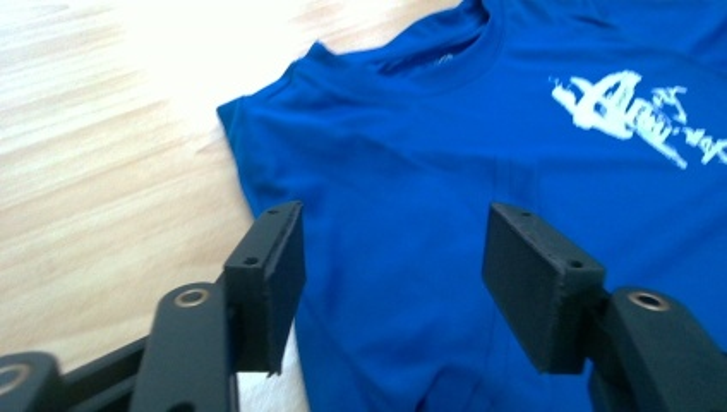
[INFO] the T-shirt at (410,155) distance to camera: 18 centimetres
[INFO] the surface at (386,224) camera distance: 16 centimetres
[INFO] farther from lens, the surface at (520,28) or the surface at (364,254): the surface at (520,28)
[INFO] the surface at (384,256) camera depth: 15 centimetres
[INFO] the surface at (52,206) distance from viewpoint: 16 centimetres
